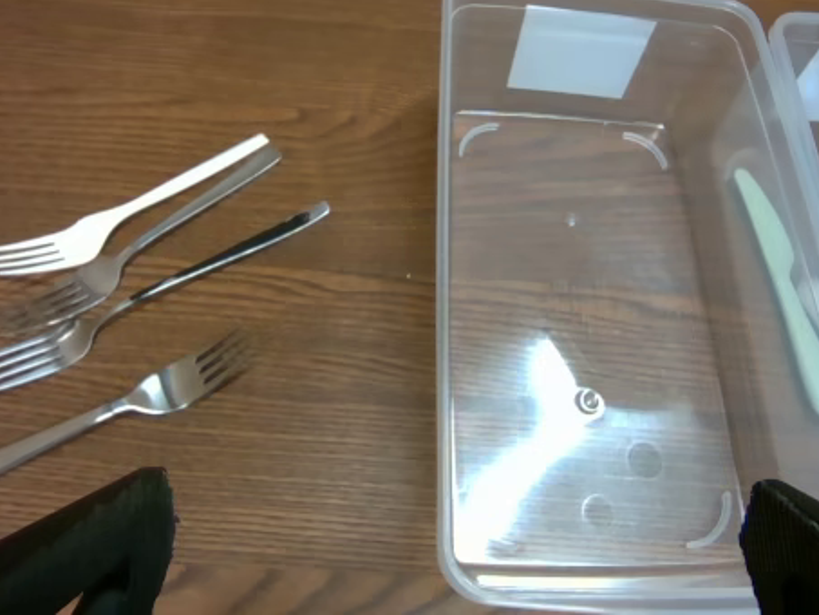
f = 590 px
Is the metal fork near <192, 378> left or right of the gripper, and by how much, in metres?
Roughly 0.14 m left for the metal fork near <192, 378>.
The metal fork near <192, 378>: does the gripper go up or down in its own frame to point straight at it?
In the tool frame, the vertical direction toward the metal fork near <192, 378> is down.
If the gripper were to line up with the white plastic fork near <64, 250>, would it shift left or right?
Left, judging by the image.
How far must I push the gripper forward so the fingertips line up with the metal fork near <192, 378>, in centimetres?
Something like 19 cm.
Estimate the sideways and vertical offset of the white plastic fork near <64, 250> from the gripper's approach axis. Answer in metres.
In the end effector's frame, pointing the fingers straight at the white plastic fork near <64, 250> calls for a shift of 0.23 m left and 0.05 m down.
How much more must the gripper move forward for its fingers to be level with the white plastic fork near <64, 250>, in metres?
Estimated 0.24 m.
